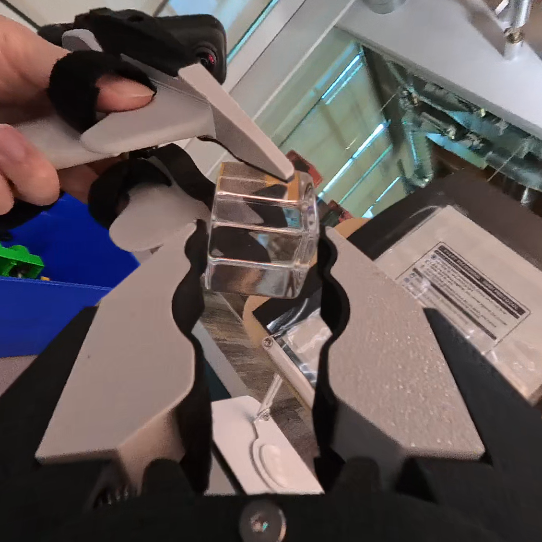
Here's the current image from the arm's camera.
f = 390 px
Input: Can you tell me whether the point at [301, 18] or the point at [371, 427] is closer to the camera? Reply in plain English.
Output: The nearer one is the point at [371, 427].
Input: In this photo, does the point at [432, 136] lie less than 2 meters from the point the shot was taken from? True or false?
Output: false
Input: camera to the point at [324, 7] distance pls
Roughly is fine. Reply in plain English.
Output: The camera is 3.2 meters from the point at [324, 7].
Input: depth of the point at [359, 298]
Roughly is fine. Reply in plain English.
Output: Looks like 0.1 meters.
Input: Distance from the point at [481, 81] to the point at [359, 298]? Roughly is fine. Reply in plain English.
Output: 3.3 meters or so.
